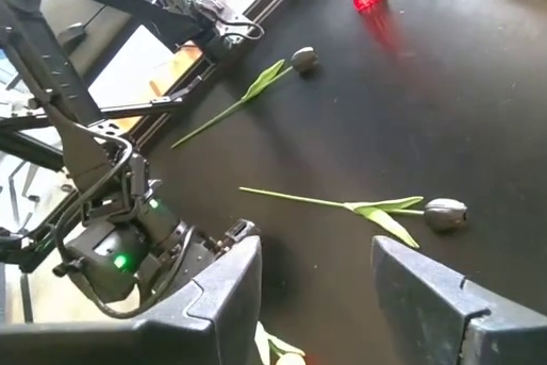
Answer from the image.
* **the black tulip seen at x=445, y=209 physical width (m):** 0.044
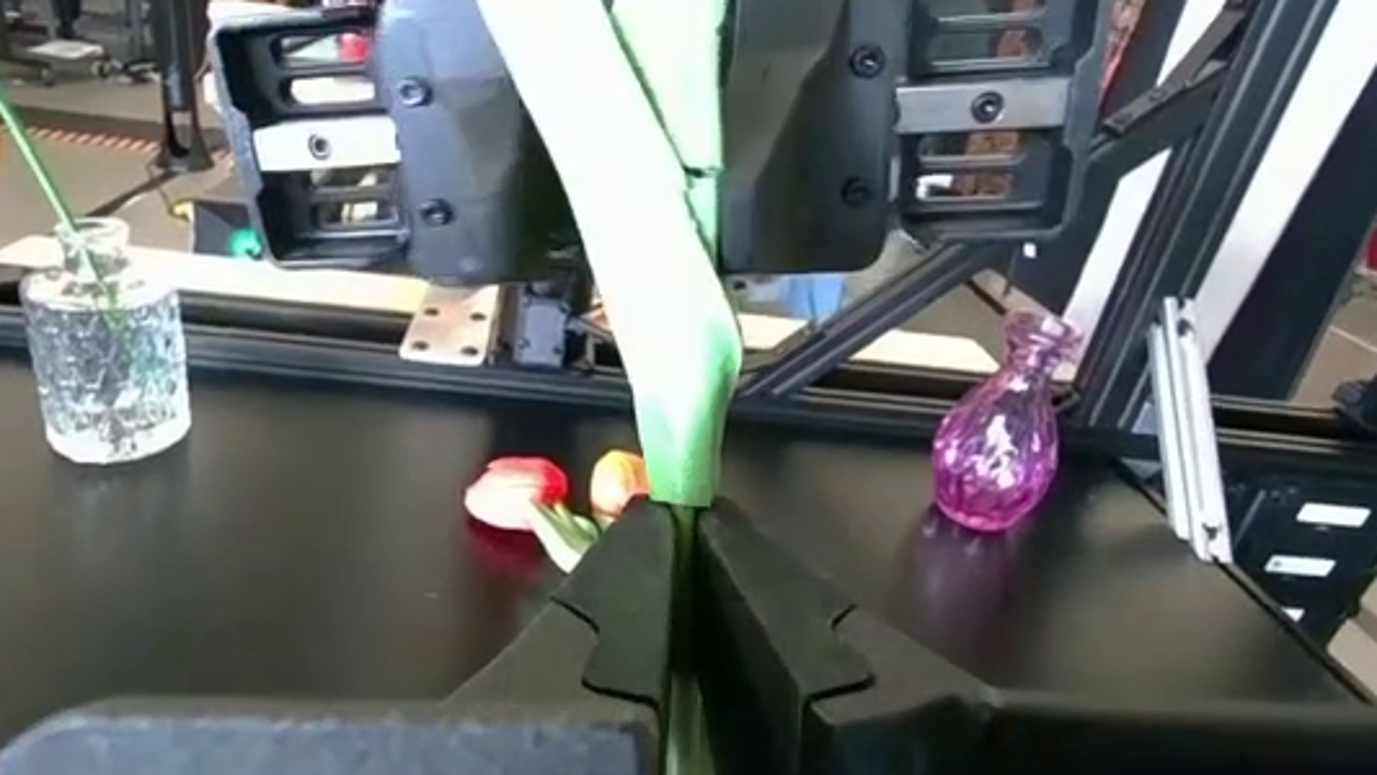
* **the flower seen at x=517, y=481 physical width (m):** 0.033
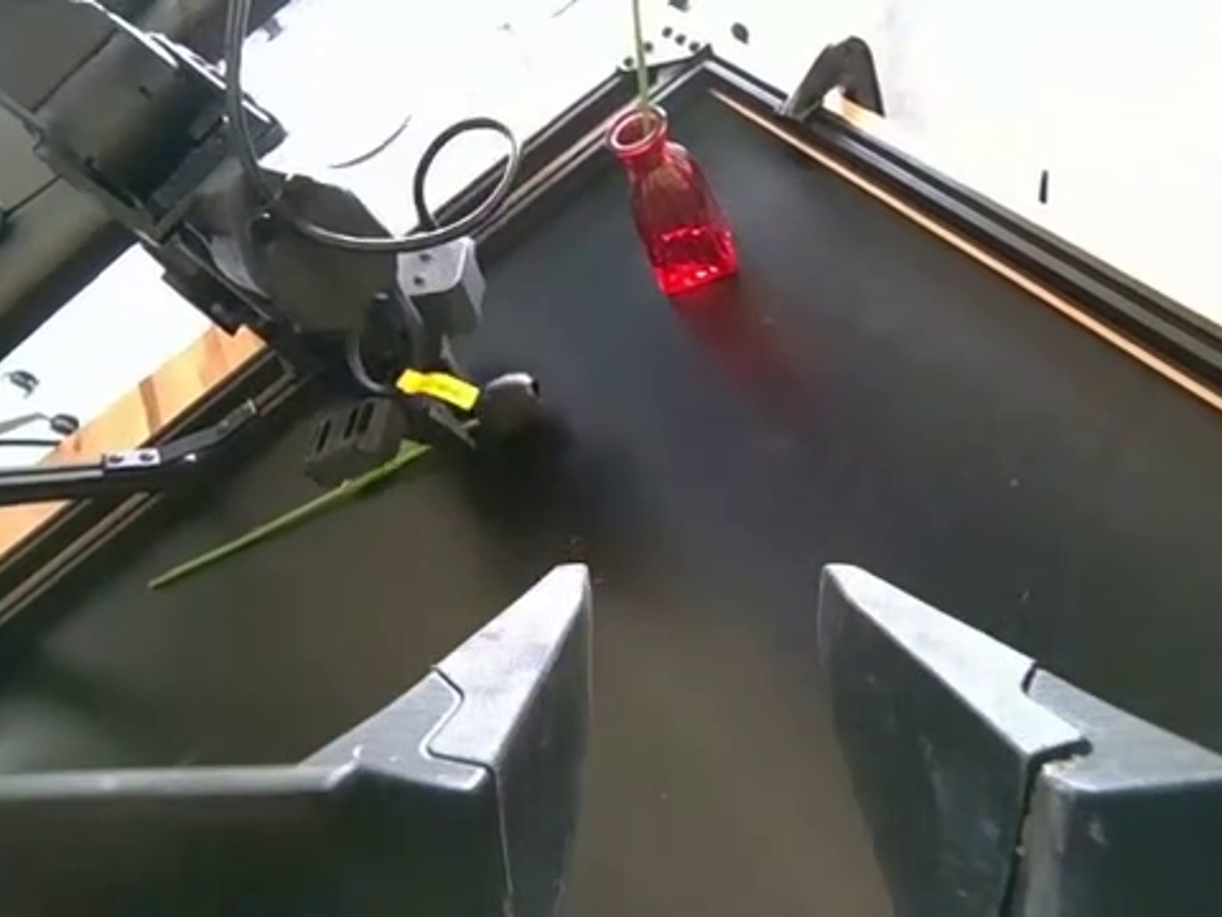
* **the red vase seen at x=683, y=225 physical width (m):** 0.048
